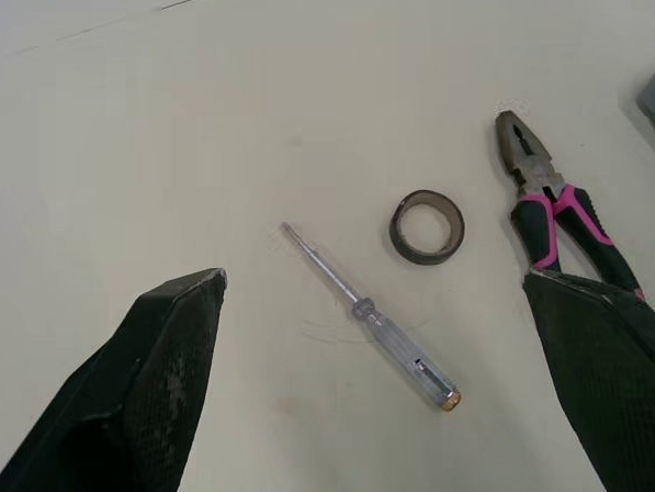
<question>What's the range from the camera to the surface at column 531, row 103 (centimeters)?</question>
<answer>I'd say 28.9 centimeters.</answer>
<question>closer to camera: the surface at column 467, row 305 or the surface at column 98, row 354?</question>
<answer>The surface at column 98, row 354, by the look of it.</answer>
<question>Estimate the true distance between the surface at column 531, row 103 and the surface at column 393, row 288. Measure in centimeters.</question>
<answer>Around 16.4 centimeters.</answer>
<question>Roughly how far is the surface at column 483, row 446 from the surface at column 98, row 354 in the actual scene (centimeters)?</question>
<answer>About 20.8 centimeters apart.</answer>
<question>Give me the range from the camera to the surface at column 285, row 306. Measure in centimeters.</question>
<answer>Somewhere near 24.3 centimeters.</answer>
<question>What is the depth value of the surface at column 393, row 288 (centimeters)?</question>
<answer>It's 24.8 centimeters away.</answer>
